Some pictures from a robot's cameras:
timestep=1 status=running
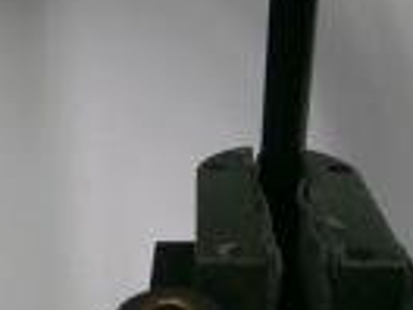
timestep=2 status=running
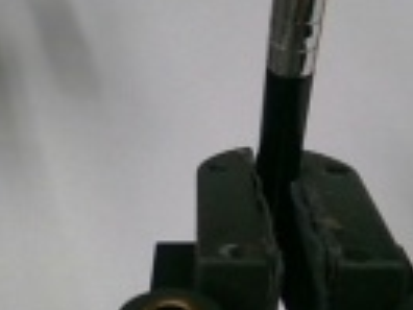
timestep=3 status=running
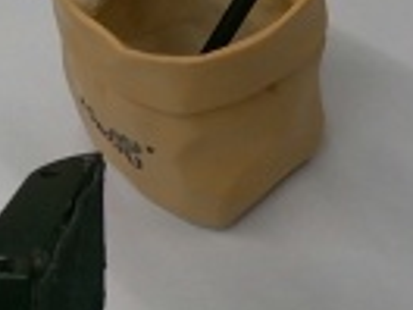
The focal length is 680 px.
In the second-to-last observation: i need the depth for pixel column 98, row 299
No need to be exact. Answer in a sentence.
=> That's 11 in.
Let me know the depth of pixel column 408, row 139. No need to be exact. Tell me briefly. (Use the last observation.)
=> About 9 in from the camera.
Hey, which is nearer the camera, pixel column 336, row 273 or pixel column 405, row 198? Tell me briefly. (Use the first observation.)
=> Looks like pixel column 336, row 273.
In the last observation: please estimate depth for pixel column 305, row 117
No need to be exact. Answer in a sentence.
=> It's about 8 in away.
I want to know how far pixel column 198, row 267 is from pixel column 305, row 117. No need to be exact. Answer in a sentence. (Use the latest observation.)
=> It's about 2 in.
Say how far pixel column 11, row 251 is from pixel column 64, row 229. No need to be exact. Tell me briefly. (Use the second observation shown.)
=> Just about 1 in.
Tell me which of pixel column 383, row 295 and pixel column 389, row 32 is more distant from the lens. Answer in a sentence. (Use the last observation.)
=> Pixel column 389, row 32 is farther.
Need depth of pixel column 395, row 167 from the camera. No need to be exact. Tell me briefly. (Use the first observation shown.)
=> 8 in from the camera.
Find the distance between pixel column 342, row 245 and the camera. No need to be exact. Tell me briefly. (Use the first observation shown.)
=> Depth: 3 in.
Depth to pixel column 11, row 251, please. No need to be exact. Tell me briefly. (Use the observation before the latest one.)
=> 12 in from the camera.
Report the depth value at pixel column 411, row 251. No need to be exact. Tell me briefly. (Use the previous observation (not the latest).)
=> Looks like 11 in.
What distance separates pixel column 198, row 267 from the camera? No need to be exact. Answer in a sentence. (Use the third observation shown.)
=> It's 8 in away.
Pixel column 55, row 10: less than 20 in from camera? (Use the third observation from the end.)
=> yes
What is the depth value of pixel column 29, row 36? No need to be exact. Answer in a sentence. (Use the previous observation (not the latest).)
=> It's 15 in away.
